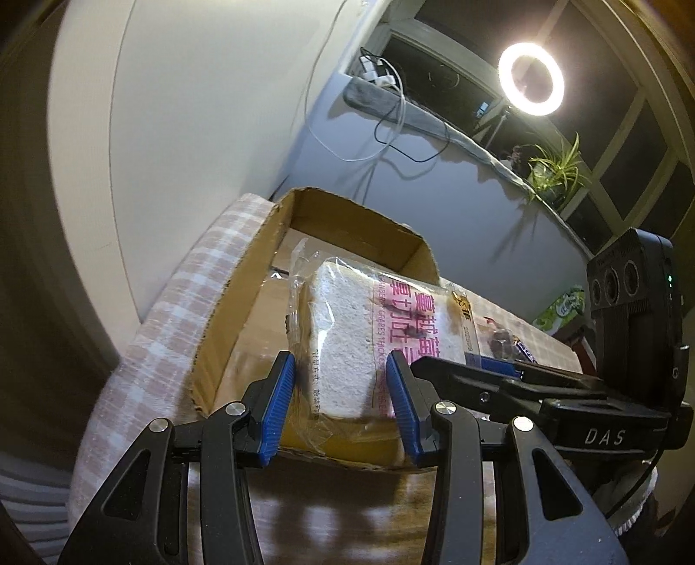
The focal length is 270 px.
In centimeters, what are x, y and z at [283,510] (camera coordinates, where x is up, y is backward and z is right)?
(-14.6, -12.9, -3.9)

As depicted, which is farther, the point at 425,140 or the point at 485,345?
the point at 425,140

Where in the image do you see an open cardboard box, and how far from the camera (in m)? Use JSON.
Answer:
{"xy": [226, 300], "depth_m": 0.157}

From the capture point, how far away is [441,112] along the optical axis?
113.3 centimetres

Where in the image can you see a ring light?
(531,78)

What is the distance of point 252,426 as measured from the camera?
70 millimetres

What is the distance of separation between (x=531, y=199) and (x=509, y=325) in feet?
1.463

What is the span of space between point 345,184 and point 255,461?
74.0cm

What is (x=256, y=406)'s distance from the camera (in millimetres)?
79

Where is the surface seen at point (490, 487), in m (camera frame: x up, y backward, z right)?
(-0.206, -0.190, 0.153)

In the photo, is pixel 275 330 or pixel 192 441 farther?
pixel 275 330

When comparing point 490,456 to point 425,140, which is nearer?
point 490,456

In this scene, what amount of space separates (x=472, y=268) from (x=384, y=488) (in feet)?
2.738

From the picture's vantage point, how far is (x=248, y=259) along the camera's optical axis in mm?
187

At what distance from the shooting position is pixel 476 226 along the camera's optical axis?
0.748 m

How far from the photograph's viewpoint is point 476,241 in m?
0.779

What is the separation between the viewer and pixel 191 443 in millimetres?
60

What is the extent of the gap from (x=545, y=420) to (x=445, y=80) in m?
1.540

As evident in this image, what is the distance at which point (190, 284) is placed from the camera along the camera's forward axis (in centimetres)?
21.7
